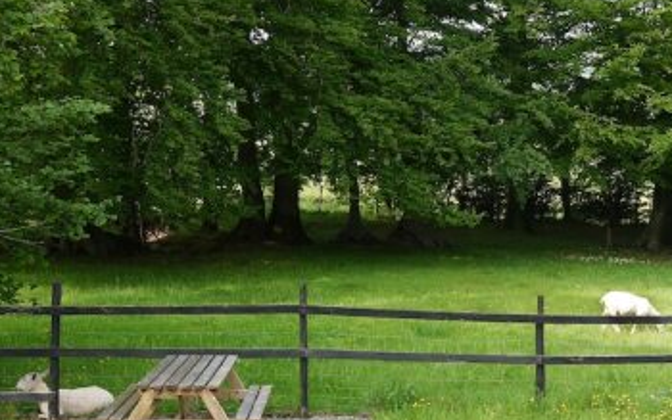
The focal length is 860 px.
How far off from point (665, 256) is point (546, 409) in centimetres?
1910

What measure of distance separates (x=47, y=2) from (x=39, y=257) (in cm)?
321

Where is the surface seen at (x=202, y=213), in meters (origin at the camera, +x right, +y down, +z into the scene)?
(-3.09, 0.08, 20.75)

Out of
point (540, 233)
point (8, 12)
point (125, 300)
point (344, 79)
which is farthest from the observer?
point (540, 233)

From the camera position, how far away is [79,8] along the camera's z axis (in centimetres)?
1300

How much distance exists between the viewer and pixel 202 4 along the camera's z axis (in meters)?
19.6

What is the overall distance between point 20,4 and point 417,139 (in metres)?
14.9

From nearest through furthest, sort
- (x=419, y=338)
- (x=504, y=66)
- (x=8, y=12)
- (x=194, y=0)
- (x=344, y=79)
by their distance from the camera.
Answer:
(x=8, y=12) < (x=419, y=338) < (x=194, y=0) < (x=344, y=79) < (x=504, y=66)

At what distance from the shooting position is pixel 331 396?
9878mm

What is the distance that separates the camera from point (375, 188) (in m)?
24.3

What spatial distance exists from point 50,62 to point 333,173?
12032 millimetres

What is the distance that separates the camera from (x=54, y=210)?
34.8ft

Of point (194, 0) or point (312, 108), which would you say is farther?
point (312, 108)

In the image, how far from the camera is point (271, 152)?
2389cm

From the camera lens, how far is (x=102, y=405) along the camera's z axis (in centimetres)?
940

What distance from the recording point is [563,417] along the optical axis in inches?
340

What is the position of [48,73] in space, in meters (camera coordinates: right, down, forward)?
(-3.22, -1.56, 10.18)

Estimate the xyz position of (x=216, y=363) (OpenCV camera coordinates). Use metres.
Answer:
(-1.09, 1.42, 8.20)

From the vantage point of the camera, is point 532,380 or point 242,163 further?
point 242,163

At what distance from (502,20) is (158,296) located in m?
16.0

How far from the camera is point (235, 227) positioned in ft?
90.8

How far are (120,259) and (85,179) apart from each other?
6401 mm

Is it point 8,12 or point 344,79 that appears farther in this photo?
point 344,79
